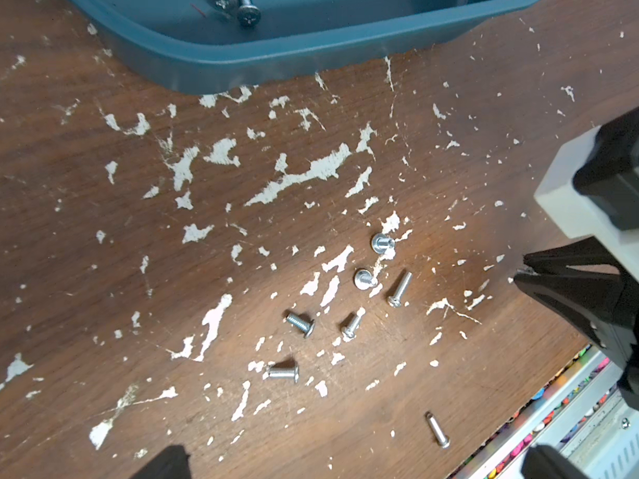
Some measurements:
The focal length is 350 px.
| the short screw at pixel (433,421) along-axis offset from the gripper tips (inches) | 4 |
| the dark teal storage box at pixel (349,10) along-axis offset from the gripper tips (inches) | 7 |
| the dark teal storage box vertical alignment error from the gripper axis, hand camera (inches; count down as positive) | -5 |
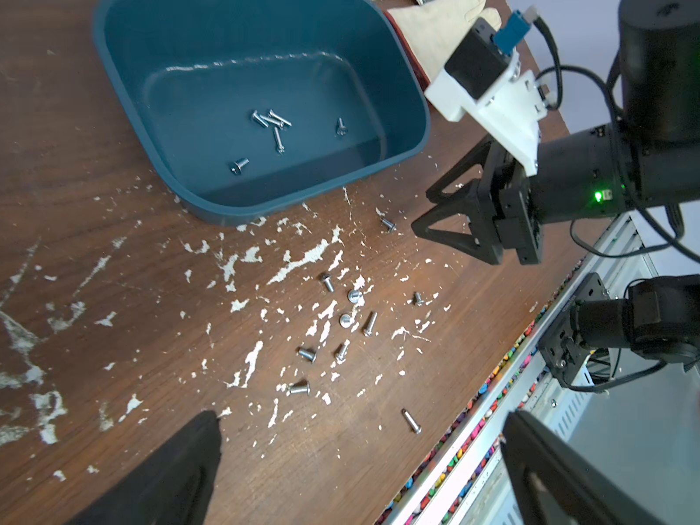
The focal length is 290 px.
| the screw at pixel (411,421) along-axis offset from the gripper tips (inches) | 5 |
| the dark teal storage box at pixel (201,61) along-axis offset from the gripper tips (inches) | 10 |
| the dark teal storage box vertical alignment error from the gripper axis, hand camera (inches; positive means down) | -5 |
